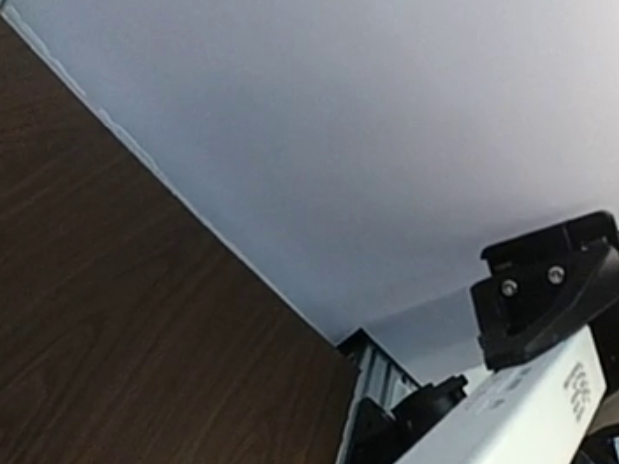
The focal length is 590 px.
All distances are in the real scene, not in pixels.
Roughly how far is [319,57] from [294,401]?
1.291ft

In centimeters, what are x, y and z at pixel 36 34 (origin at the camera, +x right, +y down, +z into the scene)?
(-38.8, -27.7, 74.8)

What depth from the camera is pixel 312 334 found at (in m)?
0.730

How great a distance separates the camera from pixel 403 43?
654mm

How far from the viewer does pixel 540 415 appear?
139mm

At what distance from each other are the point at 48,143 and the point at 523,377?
58.4cm

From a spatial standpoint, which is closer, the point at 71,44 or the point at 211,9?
the point at 211,9

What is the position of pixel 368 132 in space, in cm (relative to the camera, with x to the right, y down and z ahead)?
(6.9, -11.9, 70.1)

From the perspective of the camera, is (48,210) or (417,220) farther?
(417,220)

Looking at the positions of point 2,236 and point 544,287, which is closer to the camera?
point 544,287

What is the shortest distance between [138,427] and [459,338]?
47.2 cm

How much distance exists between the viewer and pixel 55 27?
2.422 feet

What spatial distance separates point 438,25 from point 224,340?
1.378 ft

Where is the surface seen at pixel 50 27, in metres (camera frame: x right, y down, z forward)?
(-0.363, -0.283, 0.740)

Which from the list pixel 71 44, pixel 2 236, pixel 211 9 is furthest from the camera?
pixel 71 44

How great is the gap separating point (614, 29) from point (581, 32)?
41 millimetres

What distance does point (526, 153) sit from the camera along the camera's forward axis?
66.6cm

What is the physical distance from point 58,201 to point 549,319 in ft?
1.666

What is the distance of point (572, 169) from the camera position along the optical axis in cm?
65.9

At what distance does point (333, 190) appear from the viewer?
2.417 ft

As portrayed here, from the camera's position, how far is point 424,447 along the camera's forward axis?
0.127m

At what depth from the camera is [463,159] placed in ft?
2.253

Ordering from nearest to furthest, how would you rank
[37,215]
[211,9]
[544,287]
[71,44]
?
[544,287]
[37,215]
[211,9]
[71,44]
